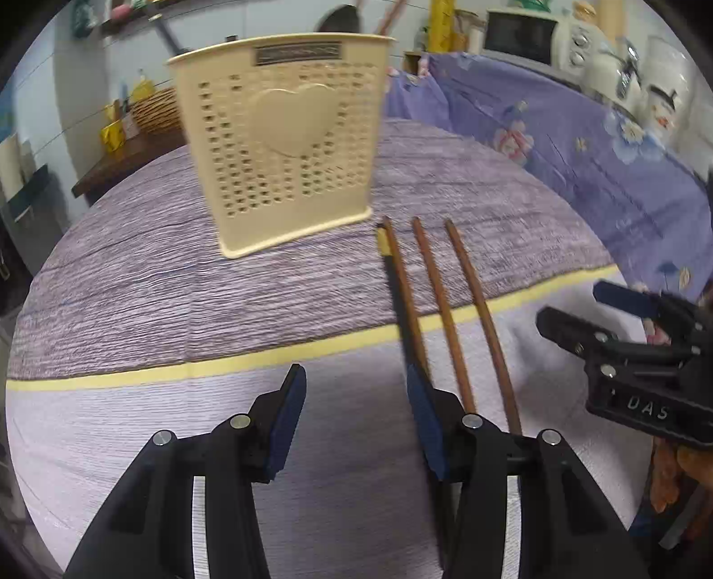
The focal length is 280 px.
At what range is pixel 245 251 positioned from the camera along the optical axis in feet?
0.651

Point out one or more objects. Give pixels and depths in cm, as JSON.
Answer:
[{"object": "wicker basket", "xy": [154, 114], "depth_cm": 46.9}, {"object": "cream perforated utensil basket", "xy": [284, 146], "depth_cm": 15.4}]

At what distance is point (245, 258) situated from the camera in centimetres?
19.8

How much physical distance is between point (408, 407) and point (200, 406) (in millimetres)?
111

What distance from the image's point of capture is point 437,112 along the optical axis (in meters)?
0.734

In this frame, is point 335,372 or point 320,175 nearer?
point 335,372

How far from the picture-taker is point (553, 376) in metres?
0.136

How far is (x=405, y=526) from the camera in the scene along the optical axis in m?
0.088

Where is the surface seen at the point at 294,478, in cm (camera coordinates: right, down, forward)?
(-2.9, 8.7, 10.3)

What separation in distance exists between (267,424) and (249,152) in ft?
0.496

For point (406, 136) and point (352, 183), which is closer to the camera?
point (352, 183)

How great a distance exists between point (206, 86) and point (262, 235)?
12.0 cm

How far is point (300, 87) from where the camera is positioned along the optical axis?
128mm

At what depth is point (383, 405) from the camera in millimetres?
130

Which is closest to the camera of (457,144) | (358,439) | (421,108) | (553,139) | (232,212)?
(358,439)

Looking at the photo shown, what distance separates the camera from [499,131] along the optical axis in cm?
62.7

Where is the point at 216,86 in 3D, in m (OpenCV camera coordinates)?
(-0.076, -0.111, 0.105)

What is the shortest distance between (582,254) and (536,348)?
166 mm
